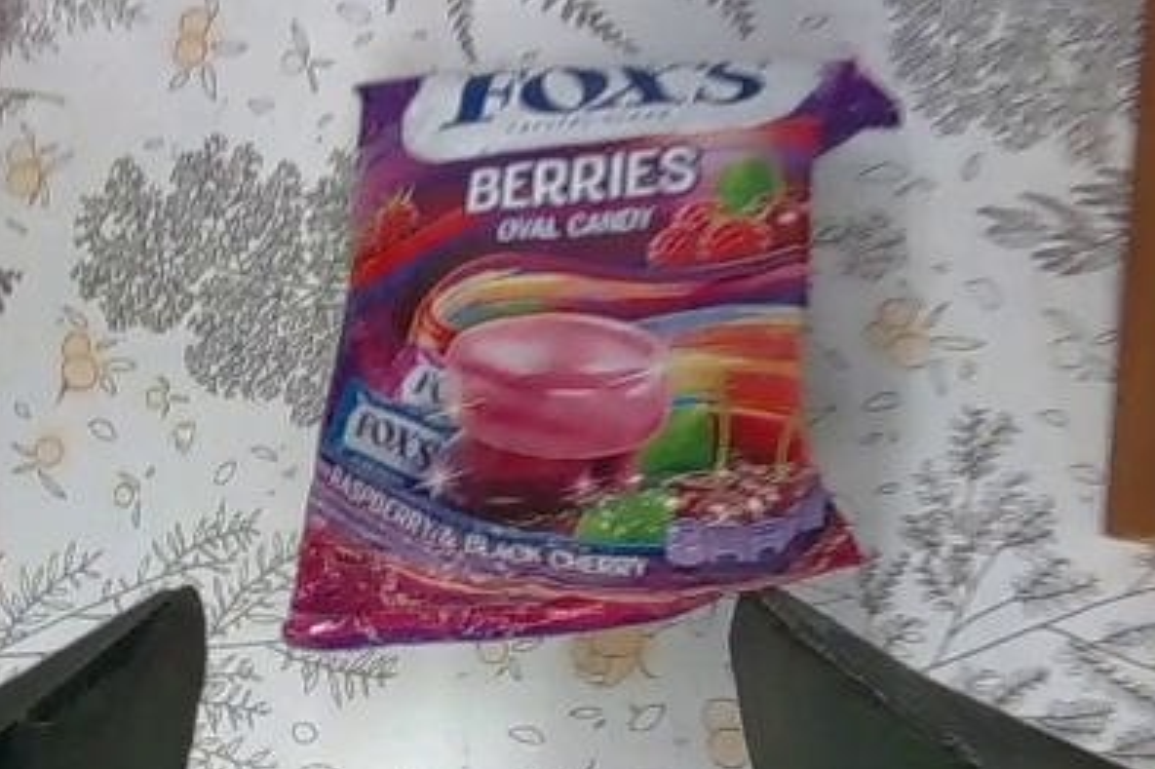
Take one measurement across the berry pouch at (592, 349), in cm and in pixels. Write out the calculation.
Physical size ~ 12.9 cm
Endpoints: (568, 629), (617, 67)
Size in the image = sqrt((617 - 568)**2 + (629 - 67)**2) = 564 px
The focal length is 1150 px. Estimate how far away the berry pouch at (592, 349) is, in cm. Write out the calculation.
Depth = focal length * physical size / size in the image = 1150 * 12.9 / 564 = 26.3 cm
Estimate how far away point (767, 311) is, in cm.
22.9
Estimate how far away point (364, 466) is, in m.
0.264
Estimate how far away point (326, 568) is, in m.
0.266
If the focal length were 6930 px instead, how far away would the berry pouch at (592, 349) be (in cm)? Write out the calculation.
Depth = focal length * physical size / size in the image = 6930 * 12.9 / 564 = 158.5 cm
